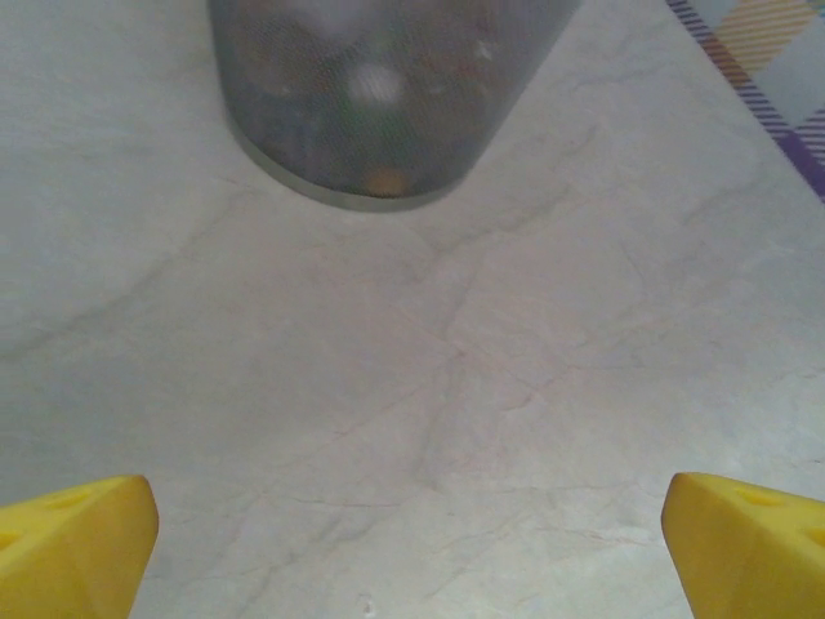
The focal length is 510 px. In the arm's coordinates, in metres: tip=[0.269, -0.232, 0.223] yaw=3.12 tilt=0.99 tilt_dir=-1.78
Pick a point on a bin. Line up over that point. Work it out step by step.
Bin: at (368, 103)
Going straight down, the gripper lands at: (297, 561)
Error right in the picture ≈ 0.009 m
Error up in the picture ≈ 0.245 m
Picture right, in the arm's axes = (cos(yaw), sin(yaw)) = (cos(3.12), sin(3.12)) = (-1.000, 0.022)
Picture up, in the arm's axes = (-sin(yaw), cos(yaw)) = (-0.022, -1.000)
Move = error right × picture right + error up × picture up = 0.009 × (-1.000, 0.022) + 0.245 × (-0.022, -1.000) = (-0.014, -0.245) m
Target = tip + move = (0.269, -0.232) + (-0.014, -0.245) = (0.255, -0.477) m
Length of the move = √((-0.014)² + (-0.245)²) = 0.245 m
Already lined up (within 0.02 m)? 0.245 ≥ 0.02, so no
